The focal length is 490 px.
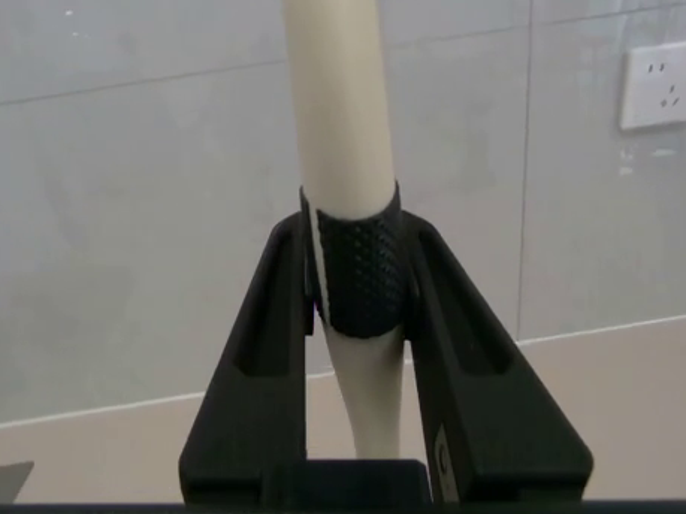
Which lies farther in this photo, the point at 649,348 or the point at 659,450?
the point at 649,348

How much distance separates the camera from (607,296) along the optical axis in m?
0.689

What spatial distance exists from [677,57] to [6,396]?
0.895 m

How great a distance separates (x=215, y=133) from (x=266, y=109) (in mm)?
61

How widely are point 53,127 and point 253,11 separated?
9.55 inches

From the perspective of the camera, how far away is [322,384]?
2.086ft

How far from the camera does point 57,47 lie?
482mm

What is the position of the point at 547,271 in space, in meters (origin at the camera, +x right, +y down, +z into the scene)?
(0.268, 0.019, 0.660)

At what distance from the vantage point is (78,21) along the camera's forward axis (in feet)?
1.559

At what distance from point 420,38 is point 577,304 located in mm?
410

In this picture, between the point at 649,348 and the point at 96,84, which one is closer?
the point at 96,84

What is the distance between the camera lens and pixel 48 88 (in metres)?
0.496

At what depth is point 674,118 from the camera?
1.978 feet

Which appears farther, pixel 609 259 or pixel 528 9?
pixel 609 259

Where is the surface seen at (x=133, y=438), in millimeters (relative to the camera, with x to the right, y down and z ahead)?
(-258, 225, 598)

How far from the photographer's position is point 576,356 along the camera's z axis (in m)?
0.673

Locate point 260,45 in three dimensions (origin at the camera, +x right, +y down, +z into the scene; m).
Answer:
(-0.084, -0.217, 0.508)

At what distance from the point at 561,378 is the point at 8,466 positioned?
27.07 inches

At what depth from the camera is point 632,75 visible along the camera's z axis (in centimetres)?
56.8

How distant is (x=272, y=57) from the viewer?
1.686 feet

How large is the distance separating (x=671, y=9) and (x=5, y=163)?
72.3 centimetres
